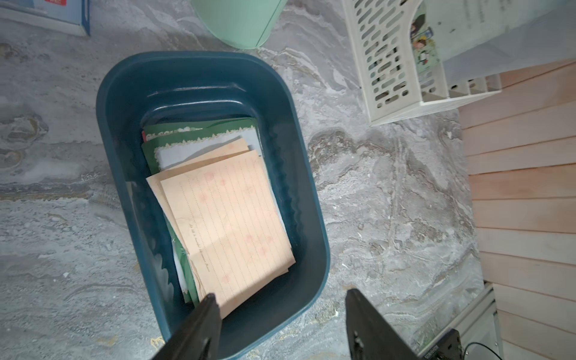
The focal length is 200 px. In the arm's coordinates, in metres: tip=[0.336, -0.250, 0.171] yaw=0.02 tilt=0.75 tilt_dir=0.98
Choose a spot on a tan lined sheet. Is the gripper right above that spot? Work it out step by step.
Tan lined sheet: pixel (219, 196)
Where the gripper would land: (221, 248)
Error right in the image ≈ -0.005 m
Error up in the image ≈ 0.053 m
Image right, in the arm's axes = (cos(yaw), sin(yaw)) = (cos(0.02), sin(0.02)) = (1.000, 0.020)
Image up, in the arm's axes = (-sin(yaw), cos(yaw)) = (-0.020, 1.000)
Move = error right * image right + error up * image up = -0.005 * (1.000, 0.020) + 0.053 * (-0.020, 1.000) = (-0.006, 0.053) m
Goal = tip + move = (0.336, -0.250) + (-0.006, 0.053) = (0.330, -0.197) m
Distance to move = sqrt((-0.006)^2 + 0.053^2) = 0.053 m
Lined up (within 0.02 m)? 0.053 >= 0.02, so no
